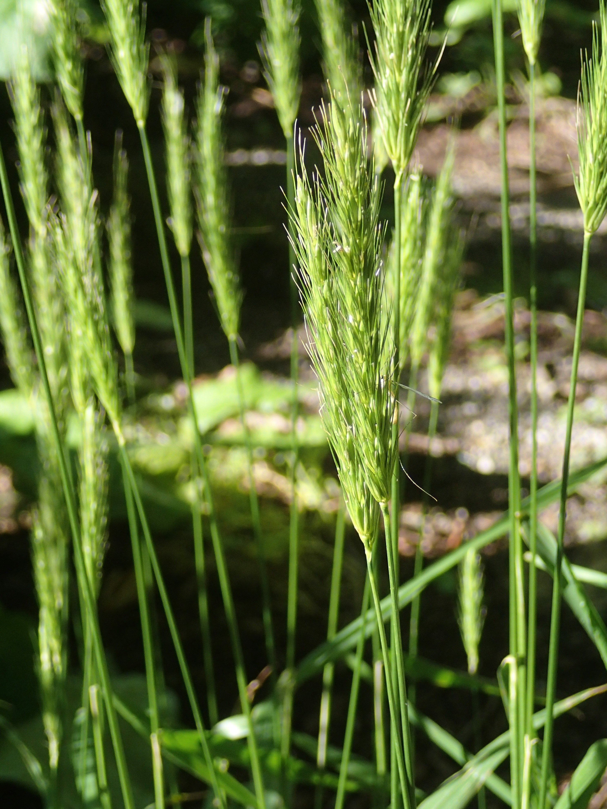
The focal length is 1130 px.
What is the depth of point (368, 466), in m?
0.261
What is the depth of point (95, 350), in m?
0.326
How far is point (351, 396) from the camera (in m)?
0.265
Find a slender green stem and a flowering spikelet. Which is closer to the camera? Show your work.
Slender green stem: pixel (535, 403), depth ~ 33.3 cm
Flowering spikelet: pixel (349, 313), depth ~ 25.6 cm
Compare the depths: 25.6 < 33.3
Closer to the camera: flowering spikelet
